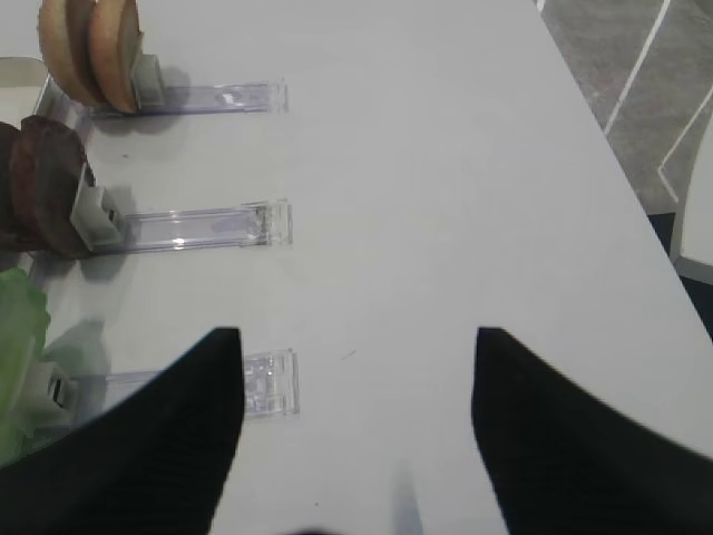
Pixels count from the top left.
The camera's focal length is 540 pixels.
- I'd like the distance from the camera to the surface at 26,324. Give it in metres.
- 0.288 metres
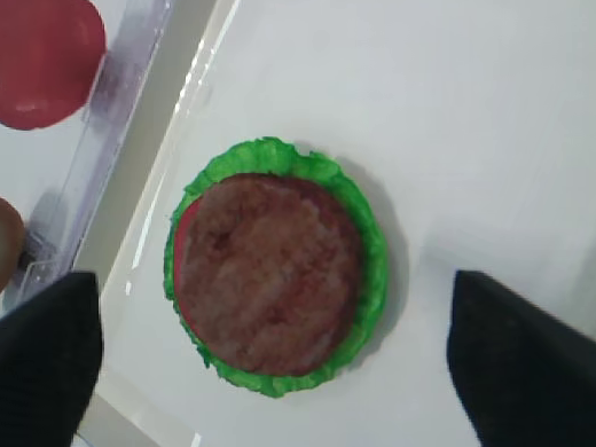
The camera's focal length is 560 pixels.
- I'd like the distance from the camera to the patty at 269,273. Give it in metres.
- 0.245 metres
